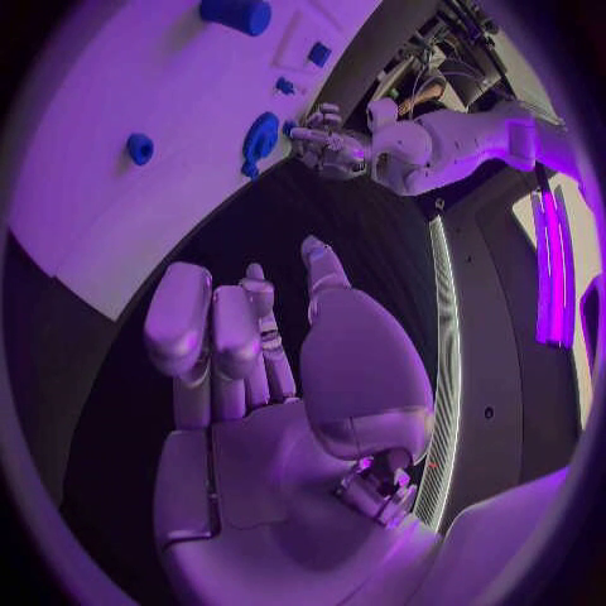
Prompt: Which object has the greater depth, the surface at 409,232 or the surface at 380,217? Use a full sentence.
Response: Of the surface at 409,232 and the surface at 380,217, the camera is farther from the surface at 409,232.

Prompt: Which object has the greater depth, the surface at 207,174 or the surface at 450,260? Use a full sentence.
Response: Of the surface at 207,174 and the surface at 450,260, the camera is farther from the surface at 450,260.

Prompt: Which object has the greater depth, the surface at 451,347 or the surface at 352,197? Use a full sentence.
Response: Of the surface at 451,347 and the surface at 352,197, the camera is farther from the surface at 451,347.

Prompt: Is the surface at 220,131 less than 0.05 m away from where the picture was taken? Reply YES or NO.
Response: NO

